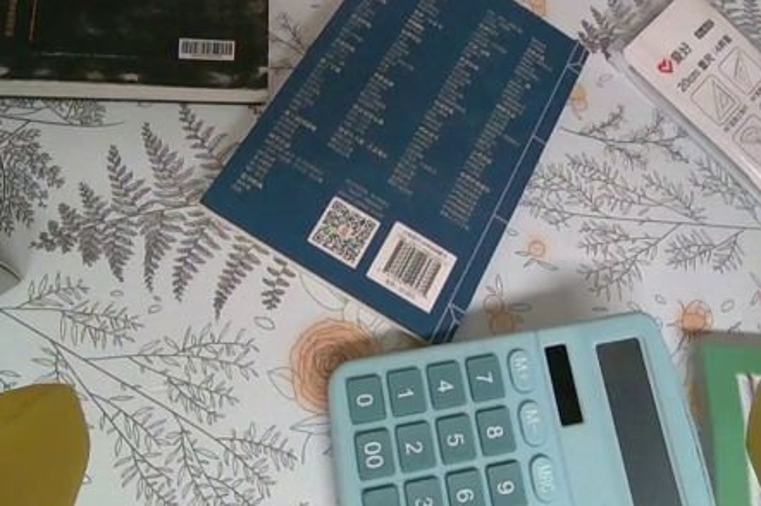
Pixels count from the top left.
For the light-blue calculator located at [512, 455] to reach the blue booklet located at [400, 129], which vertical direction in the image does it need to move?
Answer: up
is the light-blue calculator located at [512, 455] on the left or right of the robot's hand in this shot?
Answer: right
